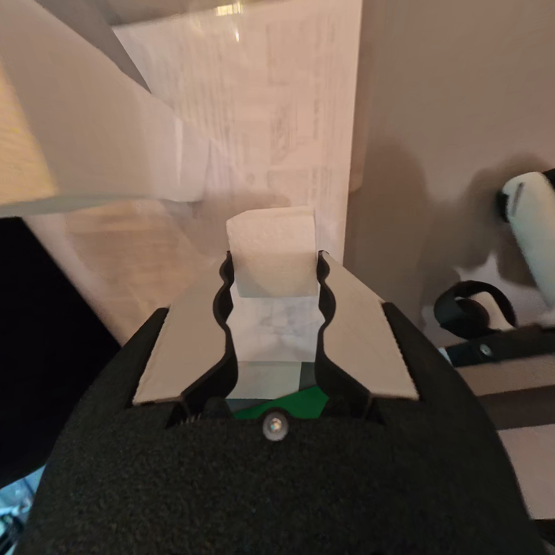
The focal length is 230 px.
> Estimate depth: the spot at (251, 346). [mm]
243 mm
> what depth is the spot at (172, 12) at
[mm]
159 mm
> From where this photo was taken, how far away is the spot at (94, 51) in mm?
79 mm
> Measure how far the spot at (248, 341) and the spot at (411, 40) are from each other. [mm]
261 mm
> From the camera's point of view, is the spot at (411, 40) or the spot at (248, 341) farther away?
the spot at (248, 341)
